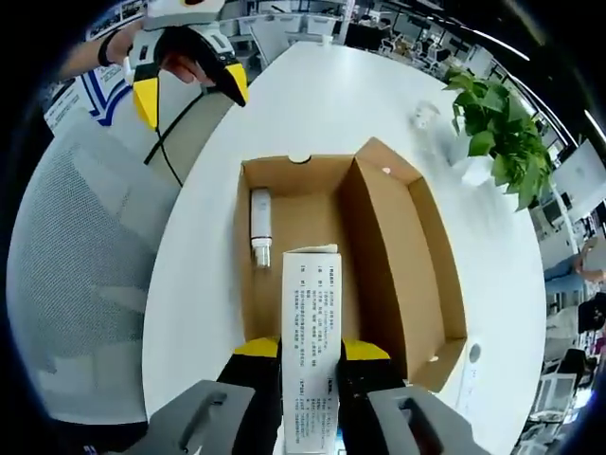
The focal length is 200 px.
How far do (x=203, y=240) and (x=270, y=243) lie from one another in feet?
0.372

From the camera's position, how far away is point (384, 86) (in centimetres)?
56.8

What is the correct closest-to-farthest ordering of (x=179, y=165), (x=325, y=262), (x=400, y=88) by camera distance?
(x=325, y=262) < (x=400, y=88) < (x=179, y=165)

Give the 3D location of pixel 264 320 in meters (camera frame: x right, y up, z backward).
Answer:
(-0.061, -0.101, -0.246)

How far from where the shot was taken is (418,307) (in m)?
0.214

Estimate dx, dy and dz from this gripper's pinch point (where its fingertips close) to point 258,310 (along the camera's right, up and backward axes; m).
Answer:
(-0.082, -0.032, -0.122)

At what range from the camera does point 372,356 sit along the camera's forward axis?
0.261 ft

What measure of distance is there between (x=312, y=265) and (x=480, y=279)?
17.05 inches

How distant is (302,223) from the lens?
303 mm

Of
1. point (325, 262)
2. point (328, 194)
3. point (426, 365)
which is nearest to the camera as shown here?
point (325, 262)

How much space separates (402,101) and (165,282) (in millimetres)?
848

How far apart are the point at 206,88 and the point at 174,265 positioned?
2533 mm

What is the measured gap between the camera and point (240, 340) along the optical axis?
235 millimetres

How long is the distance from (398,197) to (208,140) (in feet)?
1.298

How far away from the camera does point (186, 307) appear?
23.8cm

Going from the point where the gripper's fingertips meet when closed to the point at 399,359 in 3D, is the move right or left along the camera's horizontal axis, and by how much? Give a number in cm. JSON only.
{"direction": "right", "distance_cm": 8.5}

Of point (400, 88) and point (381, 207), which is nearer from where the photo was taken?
point (381, 207)

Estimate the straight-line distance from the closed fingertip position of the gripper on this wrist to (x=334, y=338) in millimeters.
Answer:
45

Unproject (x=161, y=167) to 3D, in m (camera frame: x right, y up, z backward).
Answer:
(-1.271, 0.653, -1.259)

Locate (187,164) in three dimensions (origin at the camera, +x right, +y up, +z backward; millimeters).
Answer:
(-992, 642, -1302)

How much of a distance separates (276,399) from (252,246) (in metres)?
0.214

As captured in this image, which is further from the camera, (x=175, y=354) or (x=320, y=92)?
(x=320, y=92)

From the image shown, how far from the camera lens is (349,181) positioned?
27.8 centimetres

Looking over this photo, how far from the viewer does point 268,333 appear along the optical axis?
9.47 inches

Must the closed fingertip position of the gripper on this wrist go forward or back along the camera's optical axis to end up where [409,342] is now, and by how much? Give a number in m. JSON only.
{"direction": "forward", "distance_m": 0.051}

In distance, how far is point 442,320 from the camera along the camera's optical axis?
26.1cm

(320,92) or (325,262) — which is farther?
(320,92)
